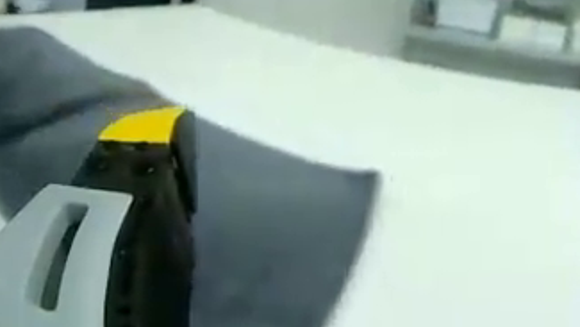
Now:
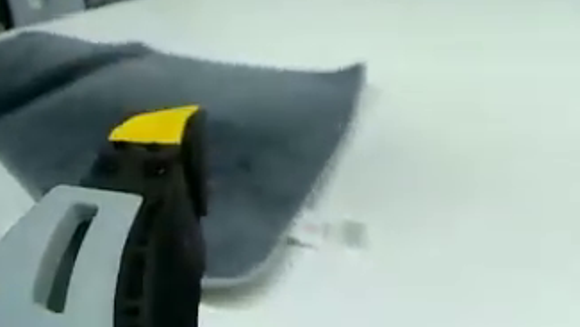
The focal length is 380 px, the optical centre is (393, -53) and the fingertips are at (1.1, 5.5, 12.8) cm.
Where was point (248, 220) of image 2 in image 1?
out of view
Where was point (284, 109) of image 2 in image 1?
[297, 210]
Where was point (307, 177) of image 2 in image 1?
[323, 296]
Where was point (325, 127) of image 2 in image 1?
[340, 241]
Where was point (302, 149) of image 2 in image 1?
[316, 261]
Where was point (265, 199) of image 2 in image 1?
[283, 315]
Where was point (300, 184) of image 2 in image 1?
[317, 303]
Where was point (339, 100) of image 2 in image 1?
[353, 209]
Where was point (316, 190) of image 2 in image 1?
[332, 312]
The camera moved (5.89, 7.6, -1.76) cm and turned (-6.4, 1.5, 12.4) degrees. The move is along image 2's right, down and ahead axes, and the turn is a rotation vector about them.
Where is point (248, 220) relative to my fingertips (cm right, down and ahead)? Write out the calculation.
In image 1: out of view, so can't triangulate
Depth ≈ 17.1 cm
Right of the camera ≈ -8.6 cm
Down from the camera ≈ 16.2 cm
Offset = (right, down, depth) - fingertips = (-8.6, 16.2, 17.1) - (1.1, 5.5, 12.8) = (-9.7, 10.7, 4.3) cm
Between the fingers? no
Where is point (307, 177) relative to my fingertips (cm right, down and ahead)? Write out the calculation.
In image 1: (323, 296)
Lens distortion: too large to triangulate
Depth ≈ 22.7 cm
Right of the camera ≈ -6.0 cm
Down from the camera ≈ 16.1 cm
Offset = (right, down, depth) - fingertips = (-6.0, 16.1, 22.7) - (1.1, 5.5, 12.8) = (-7.1, 10.6, 9.9) cm
Between the fingers? no
